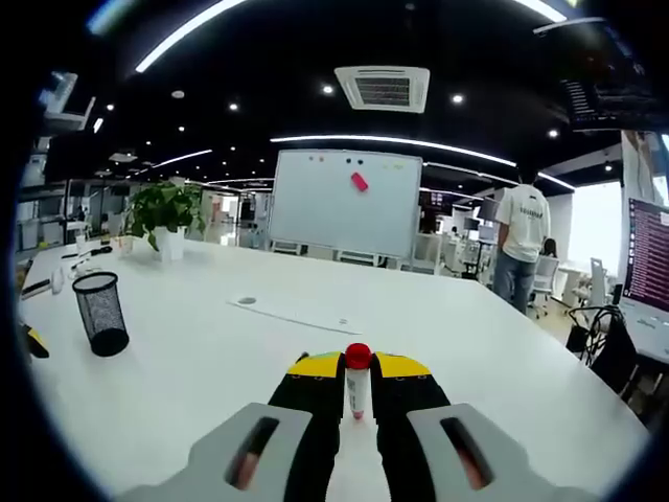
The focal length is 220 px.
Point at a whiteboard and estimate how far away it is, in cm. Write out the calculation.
Position in the image: (321, 209)
Endpoints: (340, 249), (352, 151)
Size in pixels = sqrt((352 - 340)^2 + (249 - 151)^2) = 99 px
Physical size: about 59.2 cm
Depth = focal length * physical size / size in pixels = 220 * 59.2 / 99 = 131.6 cm
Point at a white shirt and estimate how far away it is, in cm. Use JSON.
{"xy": [524, 209], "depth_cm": 132.1}
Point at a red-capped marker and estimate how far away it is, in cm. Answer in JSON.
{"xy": [359, 355], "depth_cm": 10.7}
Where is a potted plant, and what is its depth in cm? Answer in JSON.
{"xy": [165, 208], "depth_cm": 53.4}
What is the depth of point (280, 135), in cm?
381.2
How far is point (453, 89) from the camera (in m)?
1.957
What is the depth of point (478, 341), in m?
0.349
